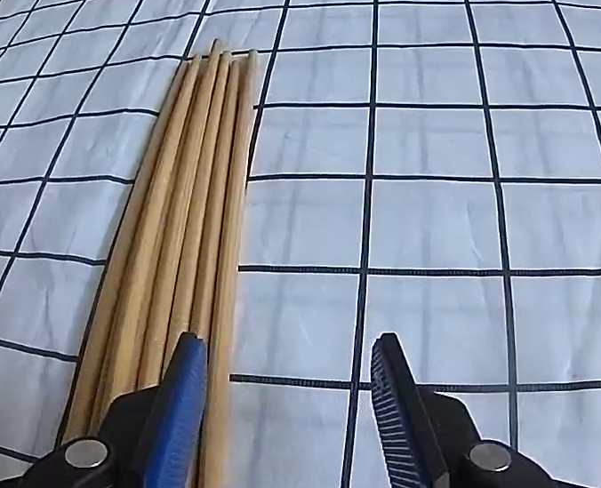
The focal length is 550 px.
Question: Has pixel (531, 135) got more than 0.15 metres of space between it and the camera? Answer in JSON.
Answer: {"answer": true}

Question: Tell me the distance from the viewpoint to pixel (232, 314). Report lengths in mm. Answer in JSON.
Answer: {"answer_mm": 177}

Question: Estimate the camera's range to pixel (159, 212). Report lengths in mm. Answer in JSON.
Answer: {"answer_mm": 196}

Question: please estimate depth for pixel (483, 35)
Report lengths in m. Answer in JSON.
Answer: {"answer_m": 0.234}

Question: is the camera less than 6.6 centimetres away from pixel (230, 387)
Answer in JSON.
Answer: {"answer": false}

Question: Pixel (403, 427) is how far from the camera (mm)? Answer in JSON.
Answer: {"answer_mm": 90}

